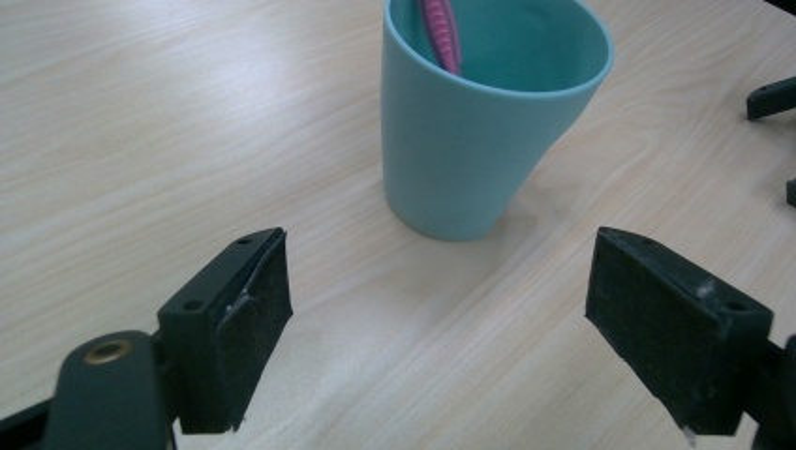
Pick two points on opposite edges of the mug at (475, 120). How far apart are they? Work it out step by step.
True size ≈ 7.5 cm
Endpoints: (382, 120), (573, 120)
Size in pixels = 573 - 382 = 191 px
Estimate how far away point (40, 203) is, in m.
0.200
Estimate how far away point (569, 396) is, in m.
0.178
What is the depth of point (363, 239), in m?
0.210
